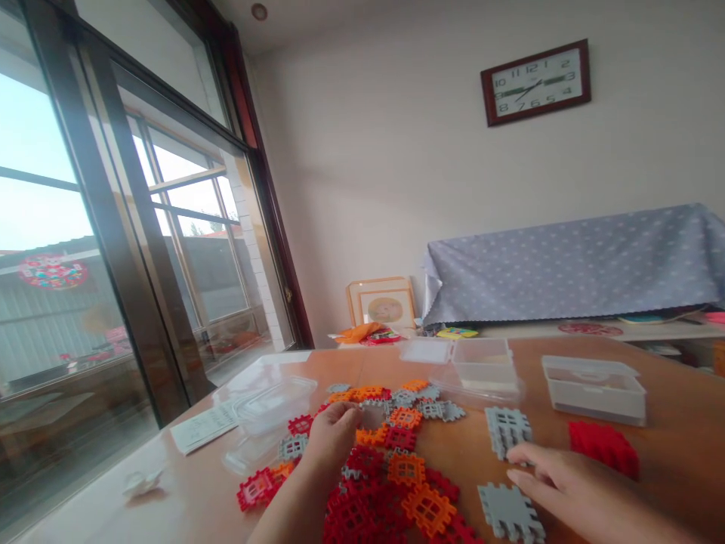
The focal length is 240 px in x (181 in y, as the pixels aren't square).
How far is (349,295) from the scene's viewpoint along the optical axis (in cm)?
181.8

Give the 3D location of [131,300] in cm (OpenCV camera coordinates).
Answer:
(-72.7, 12.0, 69.0)

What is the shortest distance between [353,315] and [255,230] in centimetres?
108.9

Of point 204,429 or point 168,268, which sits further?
point 168,268

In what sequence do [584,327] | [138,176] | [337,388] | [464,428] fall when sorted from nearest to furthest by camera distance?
[464,428]
[337,388]
[138,176]
[584,327]

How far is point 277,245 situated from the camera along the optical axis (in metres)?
1.60

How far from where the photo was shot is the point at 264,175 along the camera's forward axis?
1.58m

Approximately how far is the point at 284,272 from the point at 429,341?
125.2 centimetres

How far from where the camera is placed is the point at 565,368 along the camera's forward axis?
0.47 metres

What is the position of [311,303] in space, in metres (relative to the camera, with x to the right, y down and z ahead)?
(-0.403, 0.328, 1.836)

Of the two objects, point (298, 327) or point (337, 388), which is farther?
point (298, 327)

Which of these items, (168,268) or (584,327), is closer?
(168,268)

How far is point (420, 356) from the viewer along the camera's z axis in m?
0.54

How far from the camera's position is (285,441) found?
423mm

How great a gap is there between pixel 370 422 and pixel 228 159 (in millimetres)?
1962

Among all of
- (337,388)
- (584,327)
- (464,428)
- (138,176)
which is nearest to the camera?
(464,428)

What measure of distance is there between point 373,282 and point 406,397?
4.161 ft

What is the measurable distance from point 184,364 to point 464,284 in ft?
4.89

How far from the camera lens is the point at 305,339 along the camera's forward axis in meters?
1.77

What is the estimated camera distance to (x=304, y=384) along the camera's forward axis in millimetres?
539

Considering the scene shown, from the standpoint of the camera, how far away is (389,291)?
179.0cm

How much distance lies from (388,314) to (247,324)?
1.37m

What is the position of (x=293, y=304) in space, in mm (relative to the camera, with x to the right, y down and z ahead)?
(-496, 311, 1661)
